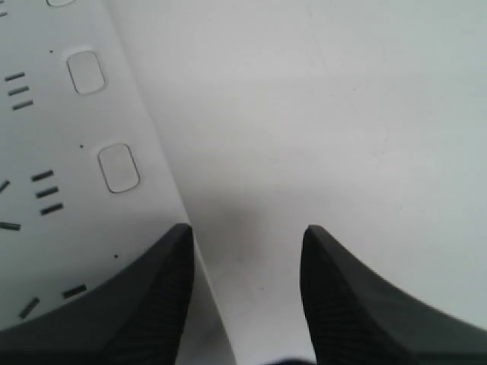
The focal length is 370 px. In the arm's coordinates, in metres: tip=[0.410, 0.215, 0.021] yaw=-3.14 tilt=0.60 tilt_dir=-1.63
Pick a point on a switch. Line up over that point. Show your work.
Switch: at (87, 75)
Going straight down, the gripper lands at: (240, 267)
Gap right in the image ≈ -0.061 m
Gap up in the image ≈ 0.070 m
Image right, in the arm's axes = (cos(yaw), sin(yaw)) = (cos(-3.14), sin(-3.14)) = (-1.000, -0.002)
Image up, in the arm's axes = (-sin(yaw), cos(yaw)) = (0.002, -1.000)
Move = gap right · image right + gap up · image up = -0.061 · (-1.000, -0.002) + 0.070 · (0.002, -1.000) = (0.061, -0.070) m
Goal = tip + move = (0.410, 0.215) + (0.061, -0.070) = (0.471, 0.145) m
Length of the move = √(0.061² + (-0.070)²) = 0.093 m
Lined up before moving (within 0.02 m)? 0.093 ≥ 0.02, so no
